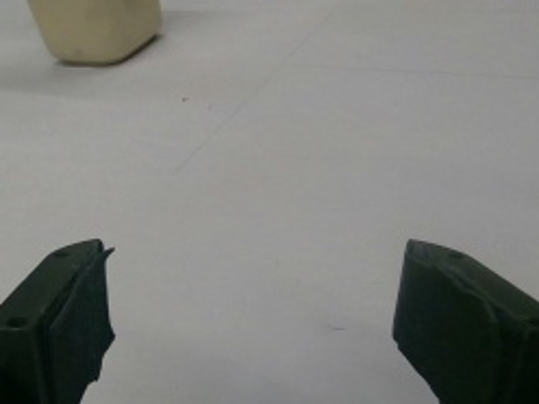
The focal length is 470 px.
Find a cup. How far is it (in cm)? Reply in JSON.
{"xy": [92, 27], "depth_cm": 34.1}
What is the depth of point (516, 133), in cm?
21.6
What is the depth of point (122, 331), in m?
0.172
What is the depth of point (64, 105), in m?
0.324
